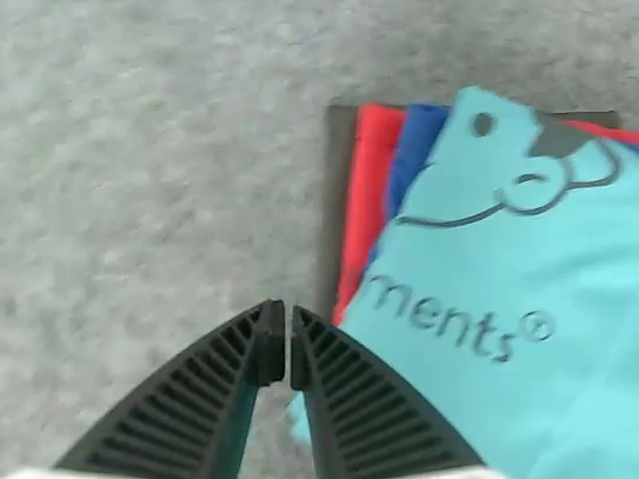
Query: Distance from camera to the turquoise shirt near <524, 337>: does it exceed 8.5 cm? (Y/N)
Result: Y
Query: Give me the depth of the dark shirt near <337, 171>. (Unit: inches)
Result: 11.2 in
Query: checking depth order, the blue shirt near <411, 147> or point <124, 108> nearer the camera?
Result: The blue shirt near <411, 147>
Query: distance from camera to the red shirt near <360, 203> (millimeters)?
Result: 255 mm
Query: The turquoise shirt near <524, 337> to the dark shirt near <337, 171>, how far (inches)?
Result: 5.1 in
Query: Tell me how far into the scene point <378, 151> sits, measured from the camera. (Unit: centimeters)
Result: 25.4 cm
